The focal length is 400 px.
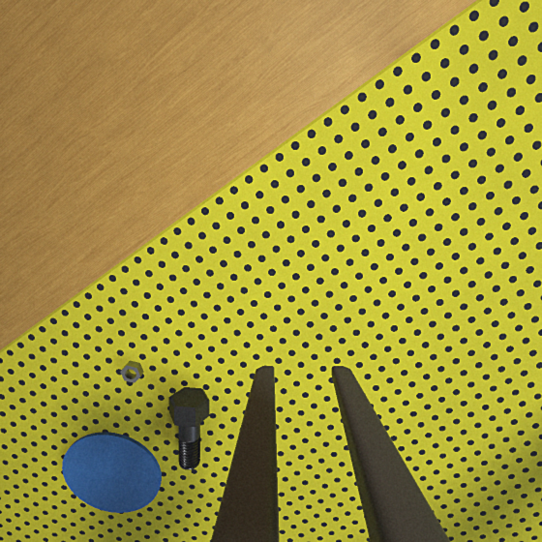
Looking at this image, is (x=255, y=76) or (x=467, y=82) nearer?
(x=467, y=82)

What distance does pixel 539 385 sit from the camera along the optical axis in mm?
345

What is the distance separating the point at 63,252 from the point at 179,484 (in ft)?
3.103

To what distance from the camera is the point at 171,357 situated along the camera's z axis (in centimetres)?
35.3

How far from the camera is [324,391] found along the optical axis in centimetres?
35.7

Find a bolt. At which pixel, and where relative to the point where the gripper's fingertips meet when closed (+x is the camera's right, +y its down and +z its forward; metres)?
[188, 420], offset (-0.079, 0.099, 0.225)

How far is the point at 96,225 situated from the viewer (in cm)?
112.0

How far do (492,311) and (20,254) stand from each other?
4.058 feet

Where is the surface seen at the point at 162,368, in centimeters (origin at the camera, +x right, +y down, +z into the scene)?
(-9.8, 8.8, 35.7)

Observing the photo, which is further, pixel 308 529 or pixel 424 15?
pixel 424 15

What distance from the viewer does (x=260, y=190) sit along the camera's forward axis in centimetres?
30.2

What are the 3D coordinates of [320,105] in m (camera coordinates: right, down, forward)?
(0.125, -0.416, 0.994)

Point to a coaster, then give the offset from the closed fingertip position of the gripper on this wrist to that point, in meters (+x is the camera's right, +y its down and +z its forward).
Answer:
(111, 472), offset (-0.167, 0.172, 0.283)

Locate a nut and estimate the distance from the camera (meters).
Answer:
(131, 376), 0.356 meters

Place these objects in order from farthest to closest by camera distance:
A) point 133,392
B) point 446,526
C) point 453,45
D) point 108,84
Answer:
point 108,84, point 446,526, point 133,392, point 453,45

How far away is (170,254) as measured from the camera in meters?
0.322

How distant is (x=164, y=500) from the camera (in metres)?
0.407

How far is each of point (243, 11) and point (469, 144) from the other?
0.860 meters

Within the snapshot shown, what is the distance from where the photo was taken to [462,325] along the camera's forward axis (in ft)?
1.085

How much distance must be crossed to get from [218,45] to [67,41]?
1.223 ft
